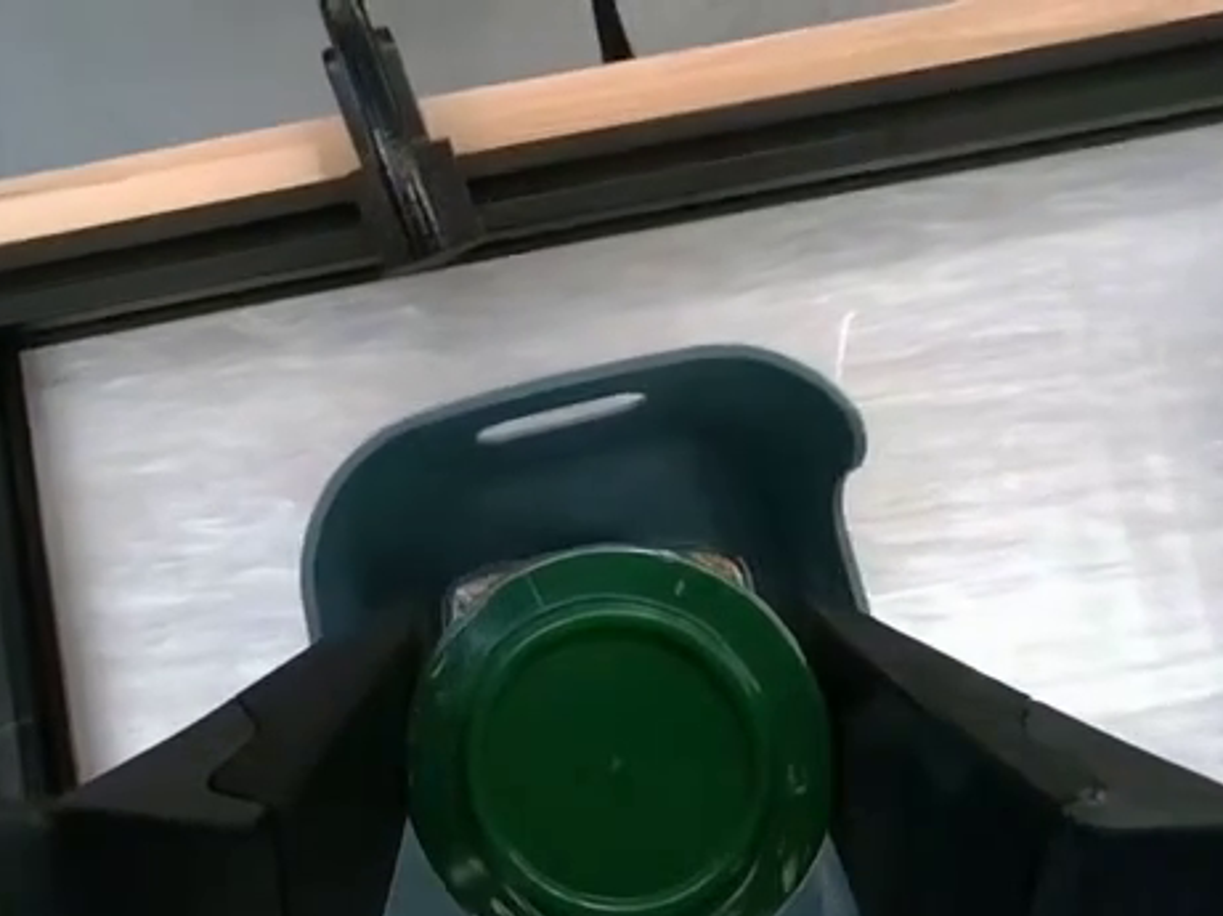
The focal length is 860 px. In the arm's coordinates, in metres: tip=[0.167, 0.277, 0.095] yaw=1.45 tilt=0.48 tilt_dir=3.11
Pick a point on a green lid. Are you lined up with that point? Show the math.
Green lid: pixel (452, 662)
Going straight down, the gripper lands at: (615, 636)
Error right in the picture ≈ -0.017 m
Error up in the picture ≈ -0.002 m
Picture right, in the arm's axes = (cos(yaw), sin(yaw)) = (cos(1.45), sin(1.45)) = (0.121, 0.993)
Picture up, in the arm's axes = (-sin(yaw), cos(yaw)) = (-0.993, 0.121)
Move = error right * picture right + error up * picture up = -0.017 * (0.121, 0.993) + (-0.002) * (-0.993, 0.121) = (0.000, -0.017) m
Goal = tip + move = (0.167, 0.277) + (0.000, -0.017) = (0.167, 0.260) m
Length of the move = sqrt(0.000^2 + (-0.017)^2) = 0.017 m
Lined up (within 0.02 m)? 0.017 < 0.02, so yes
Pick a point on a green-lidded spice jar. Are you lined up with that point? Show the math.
Green-lidded spice jar: pixel (616, 758)
Going straight down, the gripper lands at: (615, 636)
Error right in the picture ≈ -0.001 m
Error up in the picture ≈ -0.011 m
Picture right, in the arm's axes = (cos(yaw), sin(yaw)) = (cos(1.45), sin(1.45)) = (0.121, 0.993)
Picture up, in the arm's axes = (-sin(yaw), cos(yaw)) = (-0.993, 0.121)
Move = error right * picture right + error up * picture up = -0.001 * (0.121, 0.993) + (-0.011) * (-0.993, 0.121) = (0.011, -0.002) m
Goal = tip + move = (0.167, 0.277) + (0.011, -0.002) = (0.178, 0.275) m
Length of the move = sqrt(0.011^2 + (-0.002)^2) = 0.011 m
Lined up (within 0.02 m)? 0.011 < 0.02, so yes
